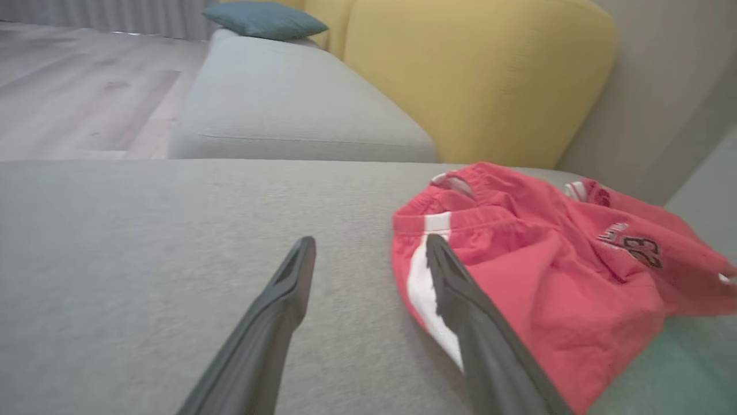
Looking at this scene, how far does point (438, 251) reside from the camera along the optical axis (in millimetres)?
95

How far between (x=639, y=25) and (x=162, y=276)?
94.9cm

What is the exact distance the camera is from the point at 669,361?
22.0 centimetres

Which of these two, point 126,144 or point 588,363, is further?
point 126,144

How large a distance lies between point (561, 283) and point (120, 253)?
324mm

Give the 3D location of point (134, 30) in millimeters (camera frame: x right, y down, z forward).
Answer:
(-2289, -1848, 2599)

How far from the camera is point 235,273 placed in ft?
0.659

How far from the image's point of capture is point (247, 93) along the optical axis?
587 millimetres

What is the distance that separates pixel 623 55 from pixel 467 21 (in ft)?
1.198

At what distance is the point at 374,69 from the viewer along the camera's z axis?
1066 millimetres

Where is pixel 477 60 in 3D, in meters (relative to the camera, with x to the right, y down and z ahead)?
(0.231, -0.343, 0.596)

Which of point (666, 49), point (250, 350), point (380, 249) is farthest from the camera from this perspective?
point (666, 49)

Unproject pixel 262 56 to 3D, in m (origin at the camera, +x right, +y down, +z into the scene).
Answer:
(-0.346, -0.528, 0.897)

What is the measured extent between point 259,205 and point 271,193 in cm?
2.4

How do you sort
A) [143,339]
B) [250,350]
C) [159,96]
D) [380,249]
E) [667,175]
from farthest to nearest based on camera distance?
[159,96], [667,175], [380,249], [143,339], [250,350]

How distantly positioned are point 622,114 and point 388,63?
2.236ft

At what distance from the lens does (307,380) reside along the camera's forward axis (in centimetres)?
15.7

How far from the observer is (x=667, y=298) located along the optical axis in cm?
21.9

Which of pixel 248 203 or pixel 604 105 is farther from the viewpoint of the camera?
pixel 604 105

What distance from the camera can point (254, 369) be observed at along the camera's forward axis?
0.059 meters

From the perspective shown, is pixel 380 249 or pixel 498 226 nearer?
pixel 498 226

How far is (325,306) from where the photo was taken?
0.194 m

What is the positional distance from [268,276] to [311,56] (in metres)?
1.122
